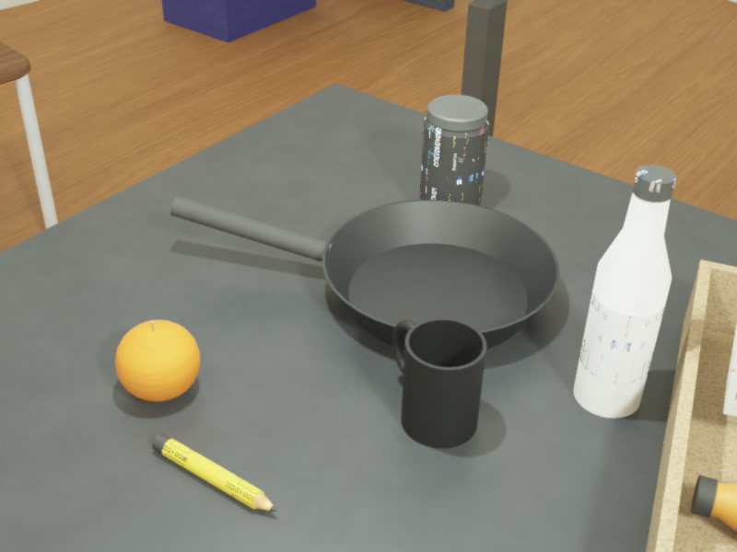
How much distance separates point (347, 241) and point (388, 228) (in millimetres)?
59

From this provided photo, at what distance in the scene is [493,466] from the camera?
0.792m

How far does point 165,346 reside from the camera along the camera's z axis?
0.812 metres

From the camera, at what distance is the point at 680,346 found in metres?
0.916

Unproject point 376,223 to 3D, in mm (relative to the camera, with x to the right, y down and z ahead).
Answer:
(9, -58, 1038)

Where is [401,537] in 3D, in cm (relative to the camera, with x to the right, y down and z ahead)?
(2.5, 20.2, 73.0)

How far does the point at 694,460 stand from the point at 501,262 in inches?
12.44

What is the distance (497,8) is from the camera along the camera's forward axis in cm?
219.1

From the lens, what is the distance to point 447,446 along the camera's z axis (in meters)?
0.807

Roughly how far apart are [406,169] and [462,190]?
0.157 m

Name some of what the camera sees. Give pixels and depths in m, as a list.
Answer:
- jar (454, 149): 1.031 m
- mug (438, 390): 0.770 m

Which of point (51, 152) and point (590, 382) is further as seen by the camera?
point (51, 152)

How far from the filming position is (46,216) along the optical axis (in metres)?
2.124

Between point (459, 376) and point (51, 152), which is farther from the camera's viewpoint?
point (51, 152)

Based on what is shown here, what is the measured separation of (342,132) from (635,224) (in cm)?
61.2

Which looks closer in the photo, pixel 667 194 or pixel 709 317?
pixel 667 194

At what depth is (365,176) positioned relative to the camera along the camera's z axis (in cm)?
118.8

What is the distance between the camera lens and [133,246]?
41.33 inches
